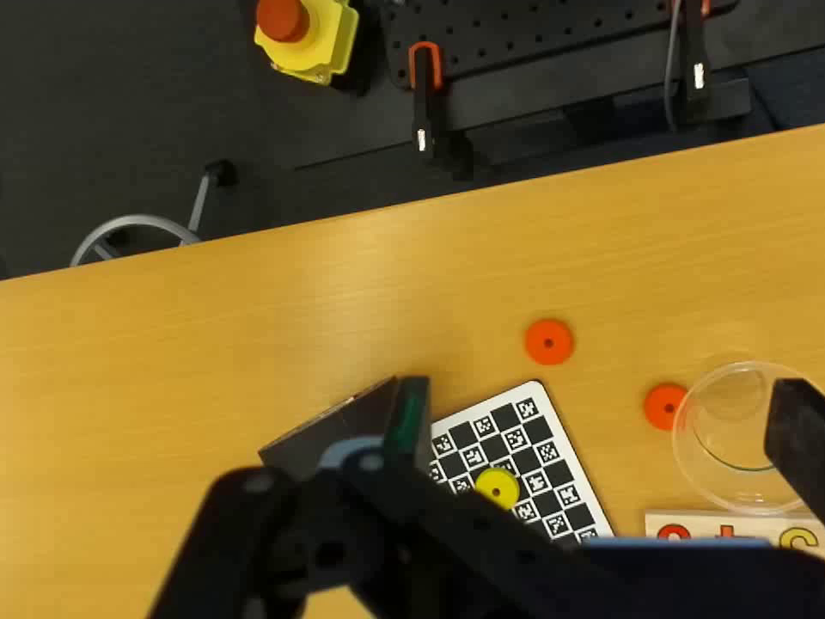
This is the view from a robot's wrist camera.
Please work out how wide the orange circle at (546, 334) is. -> 3.8 centimeters.
Distance between the yellow circle at (498, 482) and the orange circle at (546, 334) please -> 13.2 centimeters.
Where along the depth axis is the checkered board, counting from the camera? -> 52.3 centimeters.
How far off is the orange circle at (546, 334) from whoever took this picture? -> 50.4 centimeters.
Estimate depth: the yellow circle at (498, 482). -> 52.5 centimeters.
